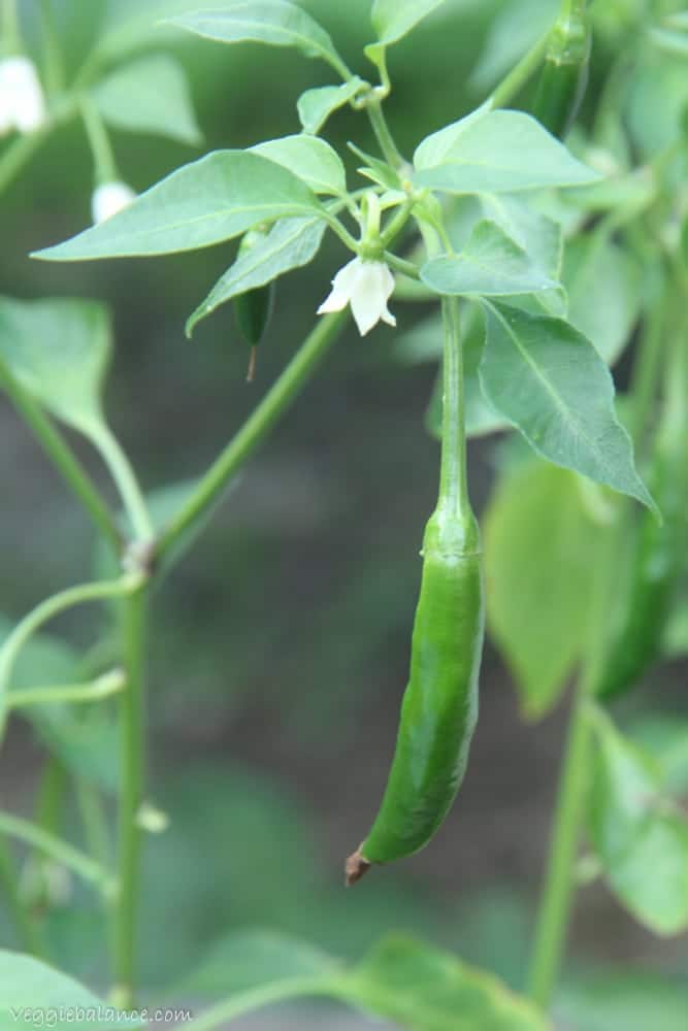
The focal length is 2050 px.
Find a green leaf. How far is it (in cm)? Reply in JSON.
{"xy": [195, 208], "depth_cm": 37.8}
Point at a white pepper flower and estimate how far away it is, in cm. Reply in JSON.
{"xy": [362, 293], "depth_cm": 39.8}
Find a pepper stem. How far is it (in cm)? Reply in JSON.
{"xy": [453, 419], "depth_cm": 38.9}
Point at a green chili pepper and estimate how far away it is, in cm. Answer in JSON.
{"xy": [437, 660], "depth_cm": 39.2}
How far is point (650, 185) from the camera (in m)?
0.55
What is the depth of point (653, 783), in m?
0.60
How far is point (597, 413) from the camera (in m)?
0.38
